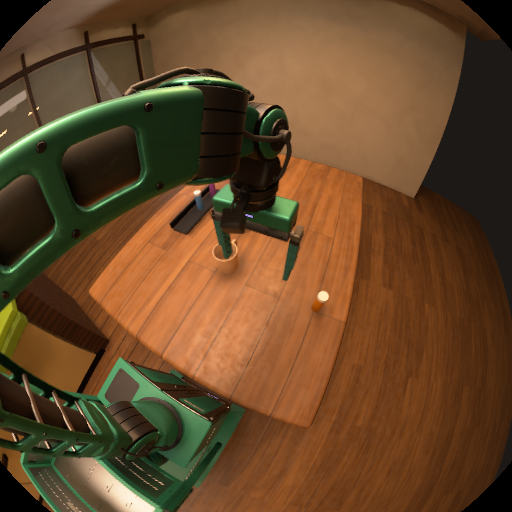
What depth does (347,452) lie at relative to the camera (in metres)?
0.754

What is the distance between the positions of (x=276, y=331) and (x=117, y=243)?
2139mm

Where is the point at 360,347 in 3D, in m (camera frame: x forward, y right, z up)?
(1.237, 0.788, -0.690)

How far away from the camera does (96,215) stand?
82 mm

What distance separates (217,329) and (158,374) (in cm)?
41.2

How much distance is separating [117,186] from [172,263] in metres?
0.721

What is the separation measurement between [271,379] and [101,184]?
1.988 ft

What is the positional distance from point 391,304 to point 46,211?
1948 mm

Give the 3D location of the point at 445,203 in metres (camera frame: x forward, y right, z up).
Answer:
(2.503, 3.712, 1.028)

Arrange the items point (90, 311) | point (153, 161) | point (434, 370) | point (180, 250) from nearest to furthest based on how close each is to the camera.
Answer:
point (153, 161) < point (180, 250) < point (434, 370) < point (90, 311)

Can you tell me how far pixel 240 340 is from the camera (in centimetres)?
58.7

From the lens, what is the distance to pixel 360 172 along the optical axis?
8.808 feet

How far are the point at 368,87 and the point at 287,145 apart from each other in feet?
9.671

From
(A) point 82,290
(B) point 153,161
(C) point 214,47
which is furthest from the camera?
(C) point 214,47

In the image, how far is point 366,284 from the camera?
1.564m

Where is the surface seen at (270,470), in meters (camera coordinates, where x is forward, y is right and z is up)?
(0.725, 0.093, -1.378)

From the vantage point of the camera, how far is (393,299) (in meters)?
1.457

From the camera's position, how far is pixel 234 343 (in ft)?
1.905

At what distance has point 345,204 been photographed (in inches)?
39.37

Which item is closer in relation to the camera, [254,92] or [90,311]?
[90,311]

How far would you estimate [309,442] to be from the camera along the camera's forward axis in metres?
0.845

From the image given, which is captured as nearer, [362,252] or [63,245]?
[63,245]

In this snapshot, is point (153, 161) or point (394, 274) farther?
point (394, 274)
